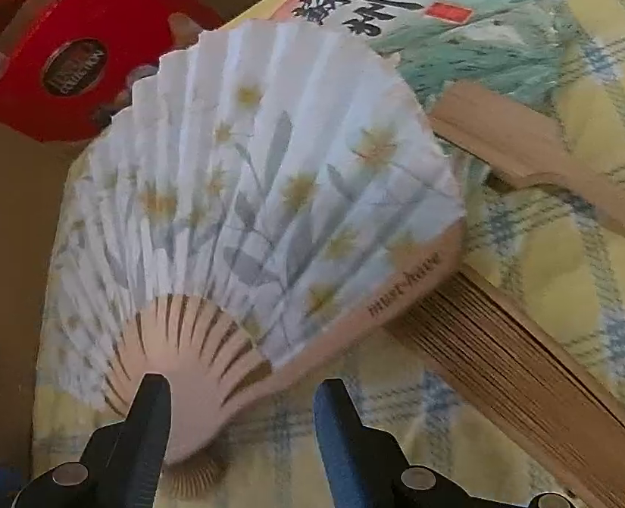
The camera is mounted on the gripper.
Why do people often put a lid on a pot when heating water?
A lid traps heat so the water boils sooner.
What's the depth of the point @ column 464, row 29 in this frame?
~16.4 cm.
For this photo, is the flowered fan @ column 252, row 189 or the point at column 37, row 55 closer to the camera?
The flowered fan @ column 252, row 189.
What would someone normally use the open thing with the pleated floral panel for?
It is waved by hand to make a cooling breeze.
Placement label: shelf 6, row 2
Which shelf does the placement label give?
Shelf 6
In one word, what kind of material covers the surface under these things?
Cloth
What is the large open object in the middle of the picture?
A folding hand fan
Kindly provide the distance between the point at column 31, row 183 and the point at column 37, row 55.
~30.0 cm.
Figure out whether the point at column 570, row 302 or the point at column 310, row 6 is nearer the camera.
The point at column 570, row 302.
